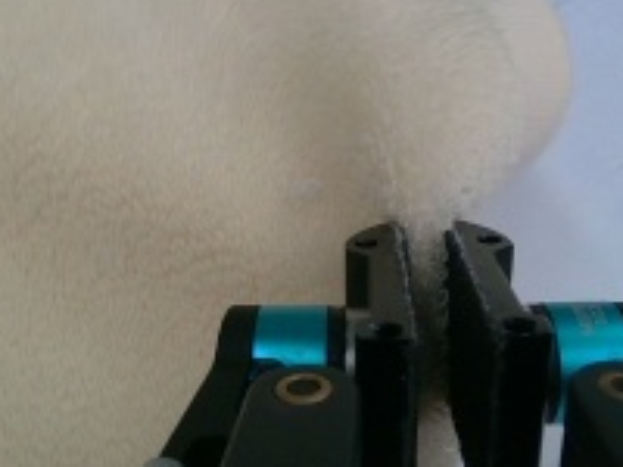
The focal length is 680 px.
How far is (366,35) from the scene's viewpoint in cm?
14.8

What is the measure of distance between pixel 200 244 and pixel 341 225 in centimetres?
3.8

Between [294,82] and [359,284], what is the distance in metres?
0.08

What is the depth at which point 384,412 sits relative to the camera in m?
0.08

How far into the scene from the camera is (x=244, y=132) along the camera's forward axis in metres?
0.17

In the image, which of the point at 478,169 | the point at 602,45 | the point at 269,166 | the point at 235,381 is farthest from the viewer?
the point at 602,45

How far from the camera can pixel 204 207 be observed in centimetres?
16.6

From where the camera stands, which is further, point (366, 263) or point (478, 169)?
point (478, 169)

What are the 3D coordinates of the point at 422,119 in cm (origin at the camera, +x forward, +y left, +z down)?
(13.3, -2.2, -2.2)

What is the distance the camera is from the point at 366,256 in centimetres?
9.8

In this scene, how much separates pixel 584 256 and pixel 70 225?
0.13 metres

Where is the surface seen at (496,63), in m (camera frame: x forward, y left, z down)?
(0.138, -0.038, -0.035)

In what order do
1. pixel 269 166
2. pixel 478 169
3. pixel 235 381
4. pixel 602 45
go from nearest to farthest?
pixel 235 381
pixel 478 169
pixel 269 166
pixel 602 45

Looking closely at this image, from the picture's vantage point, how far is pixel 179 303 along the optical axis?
0.521 ft

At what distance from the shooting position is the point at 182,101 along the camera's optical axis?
0.18 m

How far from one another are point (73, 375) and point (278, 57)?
87 mm

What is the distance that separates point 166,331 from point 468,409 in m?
0.09

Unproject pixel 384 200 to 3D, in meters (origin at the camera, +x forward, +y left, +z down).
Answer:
(0.131, -0.014, -0.006)

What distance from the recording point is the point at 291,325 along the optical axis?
0.09 m

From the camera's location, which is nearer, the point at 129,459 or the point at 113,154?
the point at 129,459

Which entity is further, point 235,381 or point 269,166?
point 269,166

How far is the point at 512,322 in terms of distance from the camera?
80mm
